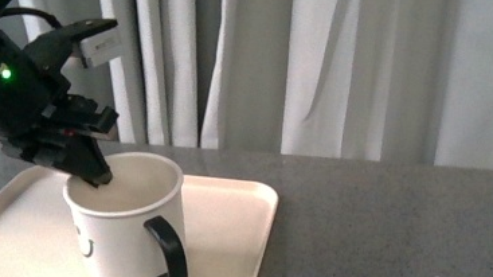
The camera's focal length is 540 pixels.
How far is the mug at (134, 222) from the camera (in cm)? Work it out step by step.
True size ≈ 8.2 cm
Edges: (76, 226), (183, 220)
Size in the image = sqrt((183 - 76)^2 + (226 - 220)^2) = 107 px
Depth = focal length * true size / size in the image = 540 * 8.2 / 107 = 41.4 cm
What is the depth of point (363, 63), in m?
0.591
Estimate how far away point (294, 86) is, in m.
0.624
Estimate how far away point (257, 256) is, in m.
0.498
